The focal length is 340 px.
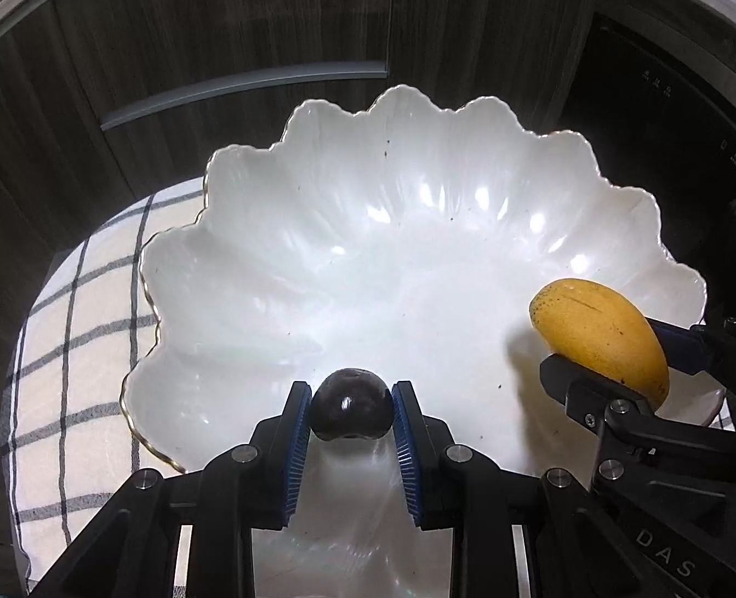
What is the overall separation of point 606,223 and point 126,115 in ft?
2.46

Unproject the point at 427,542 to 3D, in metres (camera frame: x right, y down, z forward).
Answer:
(0.027, 0.106, 0.118)

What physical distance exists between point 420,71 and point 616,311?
60.5 cm

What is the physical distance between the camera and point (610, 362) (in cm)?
10.1

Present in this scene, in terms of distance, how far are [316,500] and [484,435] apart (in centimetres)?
8.4

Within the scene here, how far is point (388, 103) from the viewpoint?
0.19 metres

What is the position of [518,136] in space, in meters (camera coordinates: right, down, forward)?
(0.103, -0.109, 0.193)

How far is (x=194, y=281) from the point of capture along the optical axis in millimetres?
132

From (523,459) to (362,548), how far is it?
8.6 centimetres

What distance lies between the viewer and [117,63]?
1.192 ft

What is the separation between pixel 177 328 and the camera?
0.385ft

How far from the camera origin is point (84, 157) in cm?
49.0

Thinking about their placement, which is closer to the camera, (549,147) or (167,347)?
(167,347)

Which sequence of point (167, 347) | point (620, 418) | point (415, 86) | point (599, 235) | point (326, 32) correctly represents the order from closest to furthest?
point (620, 418), point (167, 347), point (599, 235), point (326, 32), point (415, 86)

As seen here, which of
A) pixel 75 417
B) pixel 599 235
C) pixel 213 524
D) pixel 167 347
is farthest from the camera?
pixel 599 235

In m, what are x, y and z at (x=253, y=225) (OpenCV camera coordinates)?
(-0.058, -0.038, 0.162)

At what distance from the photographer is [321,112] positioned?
174 mm

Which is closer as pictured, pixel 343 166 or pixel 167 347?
pixel 167 347

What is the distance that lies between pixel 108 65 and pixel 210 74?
8.29 inches

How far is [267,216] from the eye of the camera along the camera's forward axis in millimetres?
168

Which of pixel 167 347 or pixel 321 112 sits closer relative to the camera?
pixel 167 347

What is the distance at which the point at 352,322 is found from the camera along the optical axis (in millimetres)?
176

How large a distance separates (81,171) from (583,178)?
880 millimetres
